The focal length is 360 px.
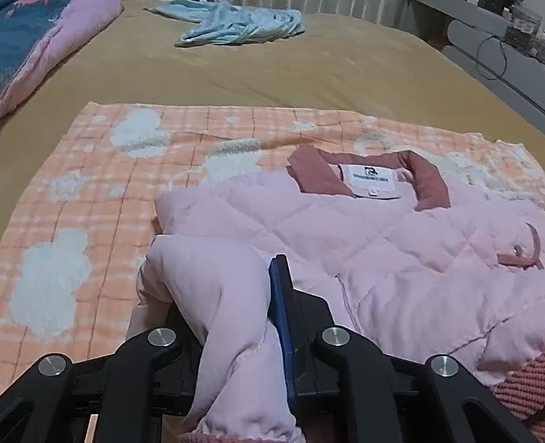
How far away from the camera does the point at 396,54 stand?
3.649 ft

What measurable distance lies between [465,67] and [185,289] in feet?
7.652

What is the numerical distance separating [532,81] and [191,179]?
183.4cm

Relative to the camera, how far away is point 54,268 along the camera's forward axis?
13.16 inches

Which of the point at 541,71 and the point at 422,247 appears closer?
the point at 422,247

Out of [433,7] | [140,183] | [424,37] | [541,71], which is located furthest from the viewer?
[424,37]

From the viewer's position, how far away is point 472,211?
395mm

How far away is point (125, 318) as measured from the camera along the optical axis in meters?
0.309

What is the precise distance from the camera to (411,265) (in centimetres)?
31.3

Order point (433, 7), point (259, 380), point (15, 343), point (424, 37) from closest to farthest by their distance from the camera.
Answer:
point (259, 380)
point (15, 343)
point (433, 7)
point (424, 37)

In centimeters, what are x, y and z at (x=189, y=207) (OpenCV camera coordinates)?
(-8.1, -1.4, 34.3)

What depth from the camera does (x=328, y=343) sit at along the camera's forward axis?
0.079m

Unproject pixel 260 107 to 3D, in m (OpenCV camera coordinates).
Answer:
(-0.022, -0.215, 0.652)

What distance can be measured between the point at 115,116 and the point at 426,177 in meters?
0.515

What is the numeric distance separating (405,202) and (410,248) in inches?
6.74

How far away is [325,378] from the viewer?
0.072m

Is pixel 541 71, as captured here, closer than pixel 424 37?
Yes

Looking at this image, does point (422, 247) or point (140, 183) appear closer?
point (422, 247)

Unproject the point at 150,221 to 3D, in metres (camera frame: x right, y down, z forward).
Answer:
(-0.145, 0.002, 0.407)

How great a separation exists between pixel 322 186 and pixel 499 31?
2196mm

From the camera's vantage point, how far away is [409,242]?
0.332 meters

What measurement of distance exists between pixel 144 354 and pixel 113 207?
1.248ft

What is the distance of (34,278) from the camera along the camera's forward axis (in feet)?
1.051
